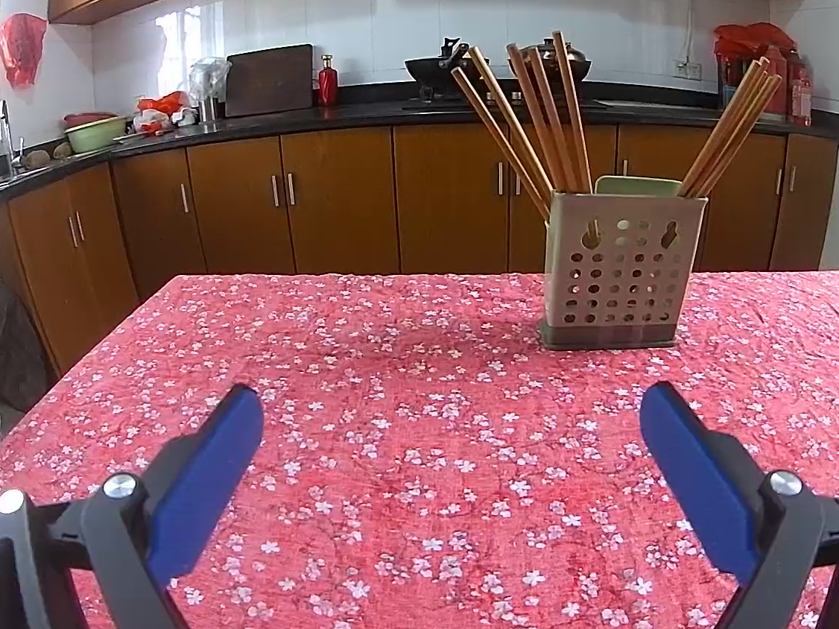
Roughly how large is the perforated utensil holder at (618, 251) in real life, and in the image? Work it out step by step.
Real span ≈ 15.3 cm
Opposite edges: (617, 348), (630, 177)
Span in the image = √((630 - 617)² + (348 - 177)²) = 171 px
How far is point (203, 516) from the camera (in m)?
0.073
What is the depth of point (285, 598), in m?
0.174
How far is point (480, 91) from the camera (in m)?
1.616
